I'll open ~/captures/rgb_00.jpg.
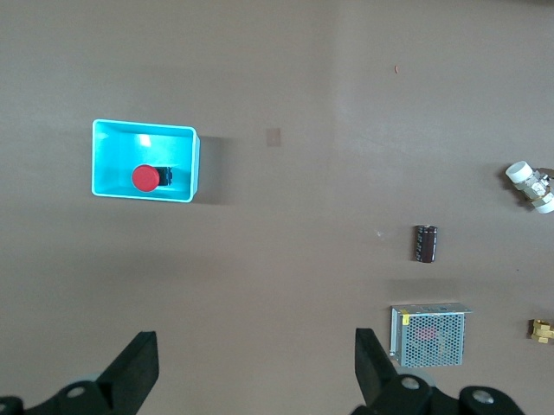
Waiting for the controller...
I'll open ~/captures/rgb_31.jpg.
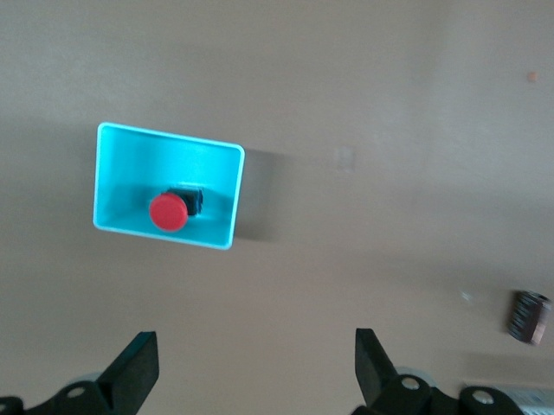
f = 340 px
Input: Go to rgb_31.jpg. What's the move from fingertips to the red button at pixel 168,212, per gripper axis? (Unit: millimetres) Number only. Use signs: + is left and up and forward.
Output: 101, 45, 178
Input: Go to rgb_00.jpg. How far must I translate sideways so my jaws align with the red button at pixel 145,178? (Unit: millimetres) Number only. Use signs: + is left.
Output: 181
